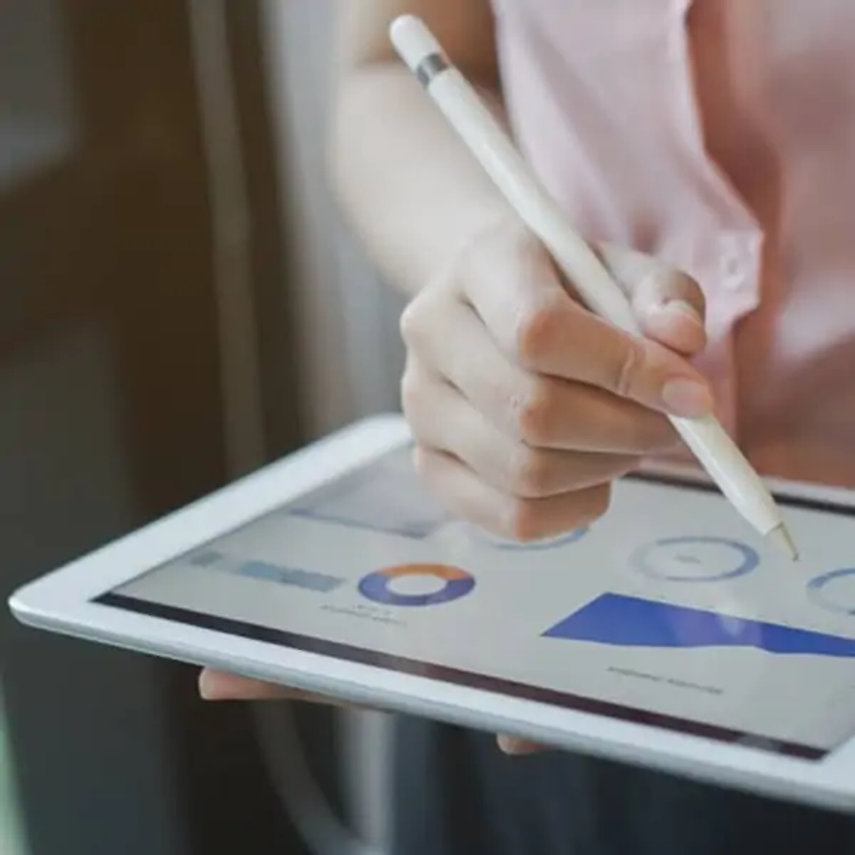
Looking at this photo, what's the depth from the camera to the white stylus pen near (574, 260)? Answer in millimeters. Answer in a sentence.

The white stylus pen near (574, 260) appears at a camera distance of 673 mm.

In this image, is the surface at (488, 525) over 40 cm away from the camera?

Yes

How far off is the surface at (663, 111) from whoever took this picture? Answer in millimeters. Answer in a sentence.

From where the picture was taken, the surface at (663, 111) is about 736 mm away.

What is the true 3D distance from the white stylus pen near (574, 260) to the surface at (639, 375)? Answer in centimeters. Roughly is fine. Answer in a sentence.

As the crow flies, the white stylus pen near (574, 260) to the surface at (639, 375) is 4 cm.

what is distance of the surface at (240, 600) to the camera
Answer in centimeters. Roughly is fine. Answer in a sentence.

The estimated depth of the surface at (240, 600) from the camera is 69 cm.

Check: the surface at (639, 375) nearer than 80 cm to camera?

Yes

